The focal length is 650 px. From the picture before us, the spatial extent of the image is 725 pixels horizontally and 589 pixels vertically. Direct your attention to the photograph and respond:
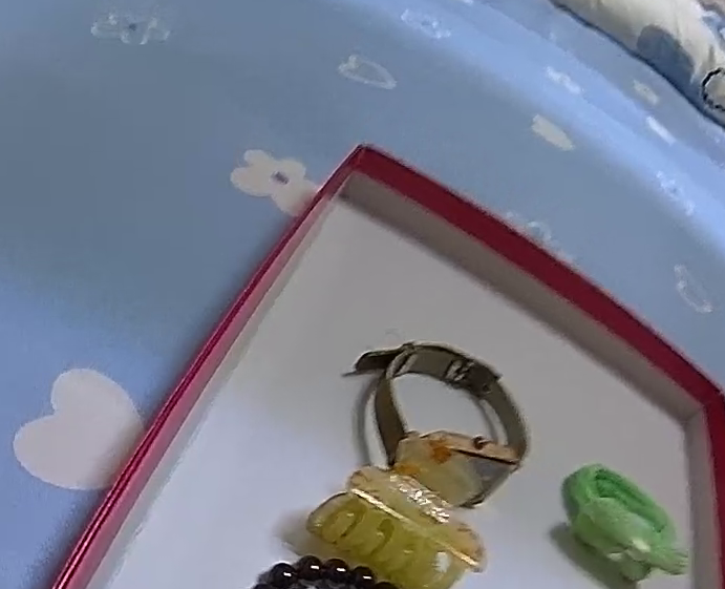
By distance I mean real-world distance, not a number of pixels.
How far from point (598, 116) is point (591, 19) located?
0.39 m

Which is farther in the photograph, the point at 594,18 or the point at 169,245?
the point at 594,18

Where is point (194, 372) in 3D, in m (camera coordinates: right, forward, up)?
(-0.041, 0.156, -0.019)

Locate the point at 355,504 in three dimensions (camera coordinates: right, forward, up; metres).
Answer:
(-0.002, 0.156, -0.052)

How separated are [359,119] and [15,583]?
0.29m

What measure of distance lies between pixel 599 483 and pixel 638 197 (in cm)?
30.1

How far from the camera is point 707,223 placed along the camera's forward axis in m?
0.52

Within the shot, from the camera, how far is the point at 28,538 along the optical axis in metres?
0.14

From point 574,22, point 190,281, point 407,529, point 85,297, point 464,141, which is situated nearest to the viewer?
point 407,529

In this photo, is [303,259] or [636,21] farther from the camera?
[636,21]

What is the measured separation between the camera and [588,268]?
0.35 meters

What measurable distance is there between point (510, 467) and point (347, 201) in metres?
0.14

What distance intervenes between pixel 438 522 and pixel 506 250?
0.510 ft

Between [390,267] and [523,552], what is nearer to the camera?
[523,552]

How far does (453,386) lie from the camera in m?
0.24

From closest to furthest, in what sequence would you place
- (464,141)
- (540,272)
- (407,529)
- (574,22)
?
(407,529) → (540,272) → (464,141) → (574,22)

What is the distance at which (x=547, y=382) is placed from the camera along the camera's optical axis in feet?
0.87

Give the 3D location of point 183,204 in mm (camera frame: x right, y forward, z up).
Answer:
(-68, 247, 37)

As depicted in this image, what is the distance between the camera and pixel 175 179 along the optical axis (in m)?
0.26

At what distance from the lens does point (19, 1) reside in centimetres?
32.4

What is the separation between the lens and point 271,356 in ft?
0.68

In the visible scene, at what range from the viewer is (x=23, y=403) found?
0.529 ft

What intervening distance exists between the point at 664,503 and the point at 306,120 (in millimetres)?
249
